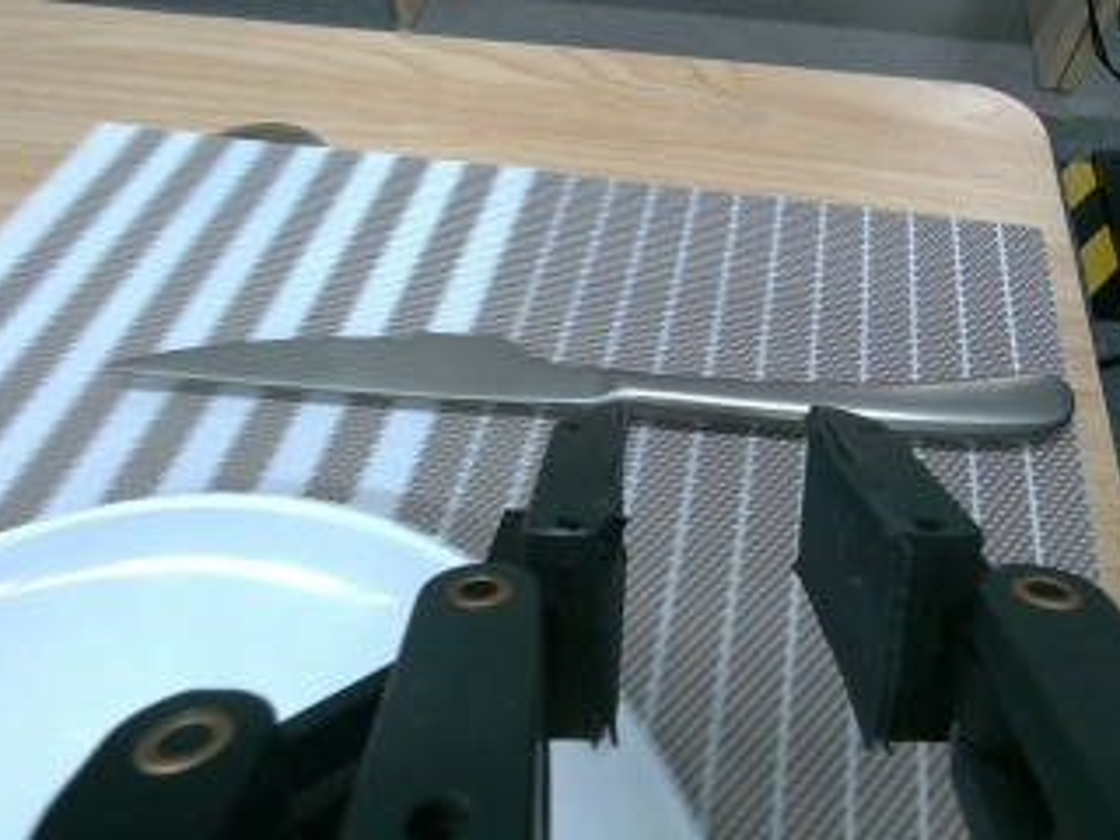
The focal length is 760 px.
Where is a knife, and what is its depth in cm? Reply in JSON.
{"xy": [610, 379], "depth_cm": 18.7}
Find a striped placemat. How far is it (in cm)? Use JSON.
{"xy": [887, 278], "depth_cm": 20.9}
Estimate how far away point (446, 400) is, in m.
0.186
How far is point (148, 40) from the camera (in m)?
0.281
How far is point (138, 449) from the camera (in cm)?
17.9
